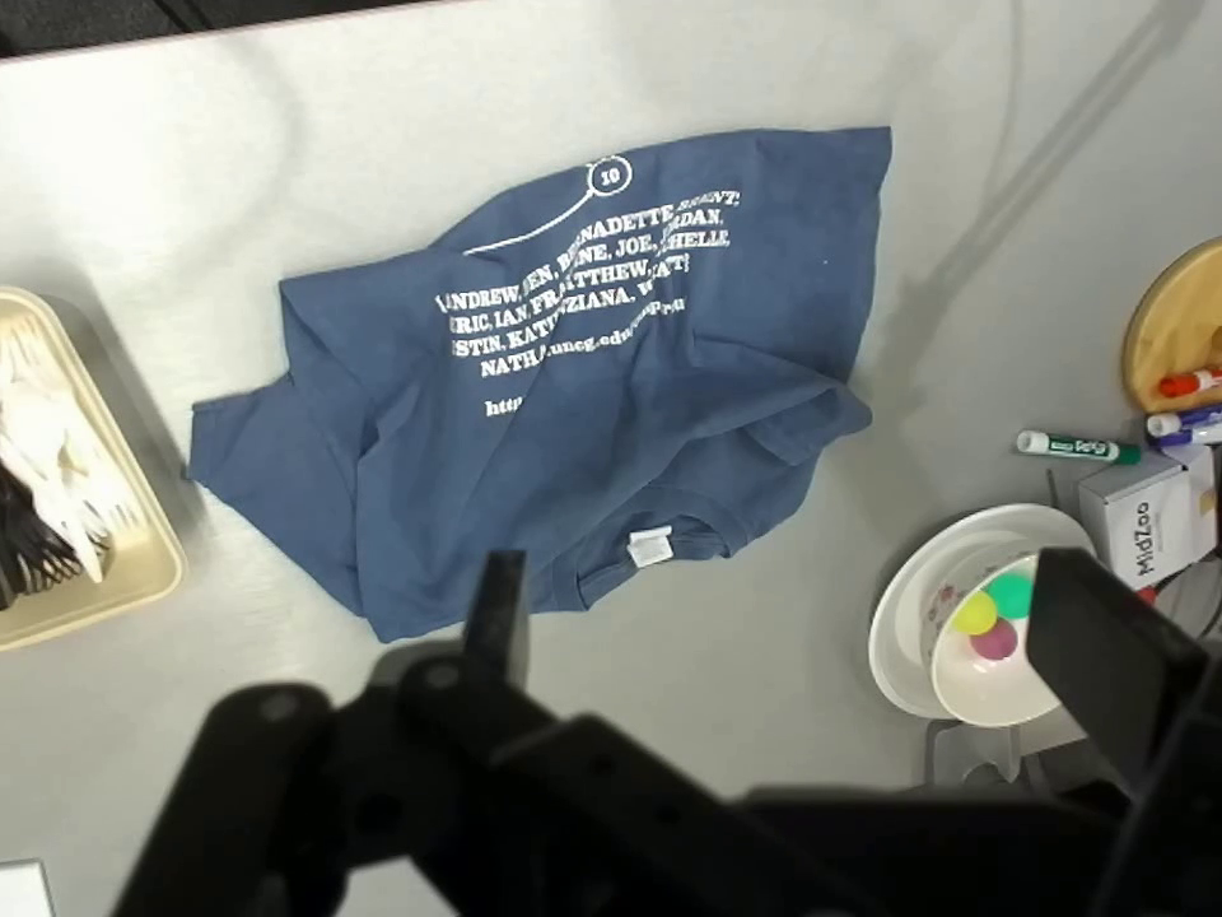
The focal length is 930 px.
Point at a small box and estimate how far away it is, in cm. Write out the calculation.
Location: (1147, 501)
Edge pixels: (1095, 540), (1214, 491)
Size in the image = √((1214 - 1095)² + (540 - 491)²) = 129 px
Actual size ≈ 11.7 cm
Distance from the camera = focal length × actual size / size in the image = 930 × 11.7 / 129 = 84.3 cm
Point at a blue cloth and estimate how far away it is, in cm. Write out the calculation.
Location: (559, 390)
Edge pixels: (240, 512), (873, 279)
Size in the image = √((873 - 240)² + (512 - 279)²) = 675 px
Actual size ≈ 49.2 cm
Distance from the camera = focal length × actual size / size in the image = 930 × 49.2 / 675 = 67.8 cm
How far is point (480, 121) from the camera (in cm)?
59.6
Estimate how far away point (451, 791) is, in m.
0.11
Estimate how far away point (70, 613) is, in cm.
63.6
